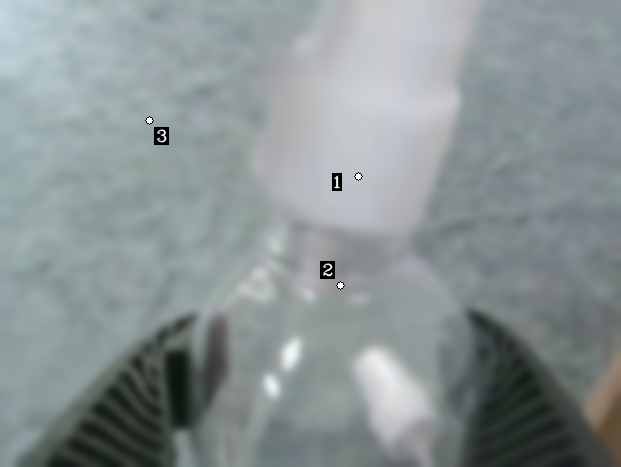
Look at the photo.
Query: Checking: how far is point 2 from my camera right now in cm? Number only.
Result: 10.3
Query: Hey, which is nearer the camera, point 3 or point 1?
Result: point 1
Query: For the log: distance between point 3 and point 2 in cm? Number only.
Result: 25.6
